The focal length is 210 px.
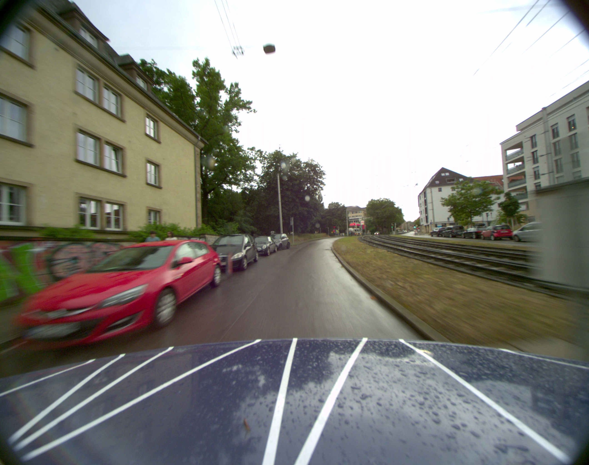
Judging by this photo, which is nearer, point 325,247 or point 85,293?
point 85,293

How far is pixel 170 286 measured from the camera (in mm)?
3872

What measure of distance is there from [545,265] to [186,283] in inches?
212

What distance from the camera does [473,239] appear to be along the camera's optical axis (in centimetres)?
2690

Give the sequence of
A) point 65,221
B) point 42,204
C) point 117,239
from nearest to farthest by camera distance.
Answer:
1. point 42,204
2. point 65,221
3. point 117,239

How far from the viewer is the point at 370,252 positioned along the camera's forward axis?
1284cm

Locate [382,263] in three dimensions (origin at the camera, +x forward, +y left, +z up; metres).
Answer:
(8.82, -3.71, -1.22)

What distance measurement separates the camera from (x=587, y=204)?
5.33ft

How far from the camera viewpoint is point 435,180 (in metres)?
73.0

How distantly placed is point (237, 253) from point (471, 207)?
3511cm

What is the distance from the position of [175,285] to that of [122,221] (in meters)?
13.7

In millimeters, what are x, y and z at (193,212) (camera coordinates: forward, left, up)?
(21230, 10438, 2251)

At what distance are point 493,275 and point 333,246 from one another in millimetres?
14790

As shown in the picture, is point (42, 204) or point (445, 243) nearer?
point (42, 204)

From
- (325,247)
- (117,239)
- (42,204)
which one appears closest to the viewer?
(42,204)

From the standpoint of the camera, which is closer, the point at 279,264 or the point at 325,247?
the point at 279,264

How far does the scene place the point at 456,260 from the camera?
9.47 m

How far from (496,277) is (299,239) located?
28.9 metres

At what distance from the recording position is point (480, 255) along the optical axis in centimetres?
1215

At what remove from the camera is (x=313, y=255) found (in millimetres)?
14804

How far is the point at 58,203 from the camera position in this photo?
1049 centimetres

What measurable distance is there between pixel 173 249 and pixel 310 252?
13.1 metres

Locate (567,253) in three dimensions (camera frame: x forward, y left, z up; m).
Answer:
(1.81, -2.38, -0.16)
